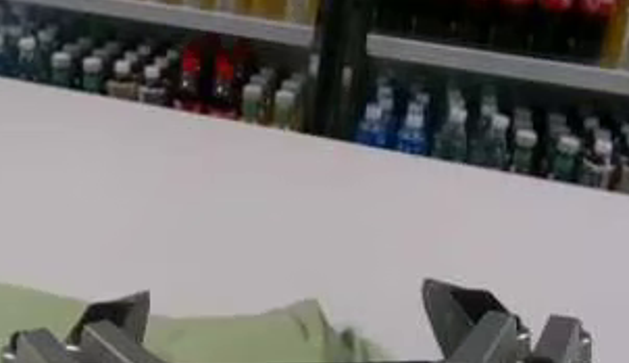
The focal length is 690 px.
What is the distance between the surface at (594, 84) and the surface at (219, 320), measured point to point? About 109 cm.
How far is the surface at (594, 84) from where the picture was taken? About 130 cm.
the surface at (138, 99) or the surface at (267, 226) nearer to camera The surface at (267, 226).
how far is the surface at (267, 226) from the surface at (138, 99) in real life About 104 cm.
